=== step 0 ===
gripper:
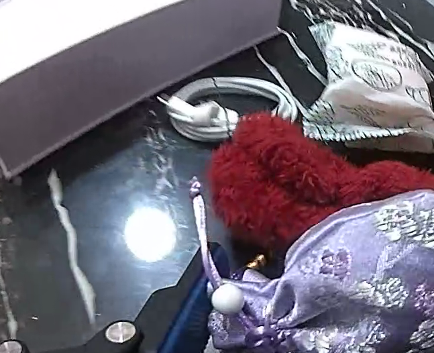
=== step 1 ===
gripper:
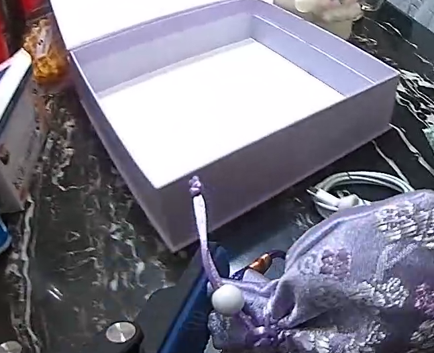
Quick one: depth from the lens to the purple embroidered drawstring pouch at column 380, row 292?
7.2 cm
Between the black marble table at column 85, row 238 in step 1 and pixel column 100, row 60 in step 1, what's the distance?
19.2 cm
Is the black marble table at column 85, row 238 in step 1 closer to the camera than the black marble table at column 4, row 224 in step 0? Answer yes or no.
no
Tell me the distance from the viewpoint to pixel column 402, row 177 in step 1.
30.2 cm
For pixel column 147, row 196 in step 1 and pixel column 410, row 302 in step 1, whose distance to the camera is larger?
pixel column 147, row 196 in step 1
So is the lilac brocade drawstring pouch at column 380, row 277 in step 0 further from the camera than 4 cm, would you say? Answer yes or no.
yes
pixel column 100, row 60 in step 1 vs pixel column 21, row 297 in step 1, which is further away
pixel column 100, row 60 in step 1
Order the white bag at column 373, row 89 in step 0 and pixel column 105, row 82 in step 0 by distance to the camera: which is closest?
the white bag at column 373, row 89 in step 0
